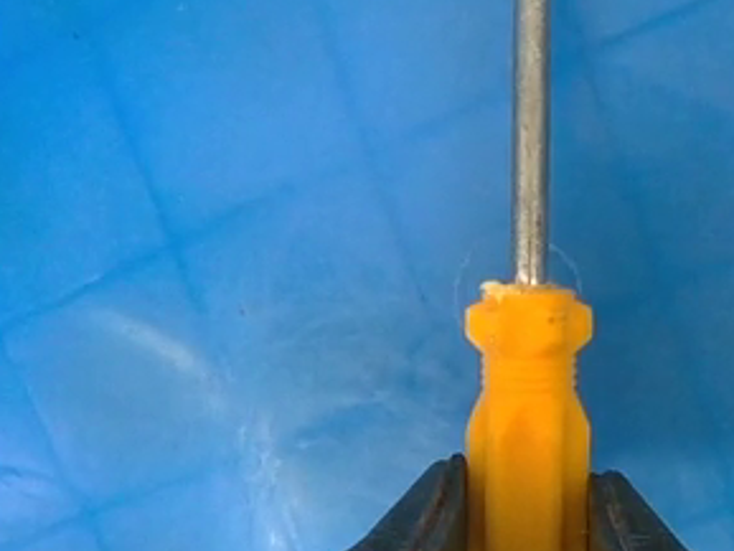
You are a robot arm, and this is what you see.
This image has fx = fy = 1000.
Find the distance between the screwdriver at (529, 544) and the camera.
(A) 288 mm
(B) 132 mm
(B) 132 mm

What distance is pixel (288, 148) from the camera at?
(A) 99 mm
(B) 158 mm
(B) 158 mm

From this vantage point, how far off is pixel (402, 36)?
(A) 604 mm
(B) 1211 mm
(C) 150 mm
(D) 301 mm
(C) 150 mm

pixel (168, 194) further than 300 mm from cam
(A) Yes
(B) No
(B) No

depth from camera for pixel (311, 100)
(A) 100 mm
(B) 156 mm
(B) 156 mm

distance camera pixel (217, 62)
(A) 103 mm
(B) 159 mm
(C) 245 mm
(B) 159 mm

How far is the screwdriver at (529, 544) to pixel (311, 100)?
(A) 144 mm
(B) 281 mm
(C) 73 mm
(C) 73 mm

